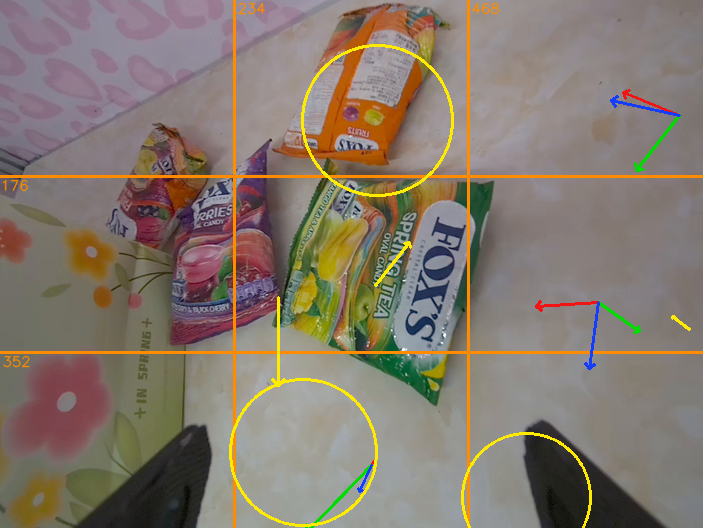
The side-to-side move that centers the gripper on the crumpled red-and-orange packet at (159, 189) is 21.7 cm to the left.
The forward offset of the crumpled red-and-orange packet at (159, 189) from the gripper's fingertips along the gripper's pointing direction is 28.3 cm.
